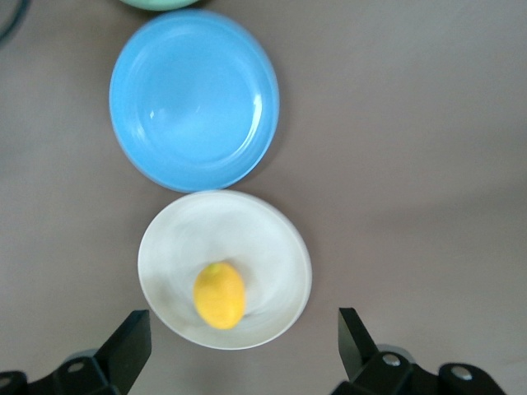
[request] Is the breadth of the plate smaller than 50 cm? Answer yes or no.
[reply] yes
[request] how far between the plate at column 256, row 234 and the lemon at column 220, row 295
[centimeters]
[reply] 8.8 cm
